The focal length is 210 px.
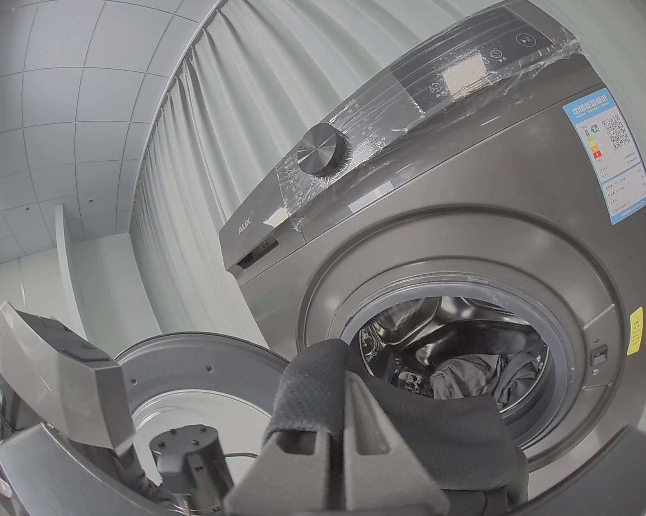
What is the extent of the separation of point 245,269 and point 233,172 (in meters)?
0.99

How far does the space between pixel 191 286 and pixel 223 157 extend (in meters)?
1.25

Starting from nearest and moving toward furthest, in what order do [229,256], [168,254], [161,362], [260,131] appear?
[161,362], [229,256], [260,131], [168,254]

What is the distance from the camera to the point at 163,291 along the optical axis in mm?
2494

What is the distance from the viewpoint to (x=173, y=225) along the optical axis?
185.1 centimetres

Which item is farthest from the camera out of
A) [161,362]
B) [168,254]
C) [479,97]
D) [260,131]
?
[168,254]

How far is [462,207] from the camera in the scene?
0.17 metres

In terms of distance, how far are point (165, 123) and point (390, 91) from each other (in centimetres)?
268.6

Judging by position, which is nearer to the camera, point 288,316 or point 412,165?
point 412,165

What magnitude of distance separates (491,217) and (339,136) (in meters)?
0.17

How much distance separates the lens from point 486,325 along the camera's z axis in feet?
1.27

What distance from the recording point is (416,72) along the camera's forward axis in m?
0.15

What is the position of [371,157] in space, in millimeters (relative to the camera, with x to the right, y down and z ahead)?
(47, -100, 196)

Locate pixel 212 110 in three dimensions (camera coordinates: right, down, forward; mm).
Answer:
(-764, -1012, 1194)

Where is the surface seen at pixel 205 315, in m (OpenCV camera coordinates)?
(-1.076, 0.520, 1.770)

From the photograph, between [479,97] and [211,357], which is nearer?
[479,97]

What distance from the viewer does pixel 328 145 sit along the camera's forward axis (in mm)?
215

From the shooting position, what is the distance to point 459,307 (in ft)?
1.41

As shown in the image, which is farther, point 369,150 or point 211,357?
point 211,357

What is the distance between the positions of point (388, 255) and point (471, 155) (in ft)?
0.42

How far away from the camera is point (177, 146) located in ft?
5.20

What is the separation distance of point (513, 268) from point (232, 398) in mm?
389

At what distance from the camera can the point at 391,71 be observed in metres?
0.17
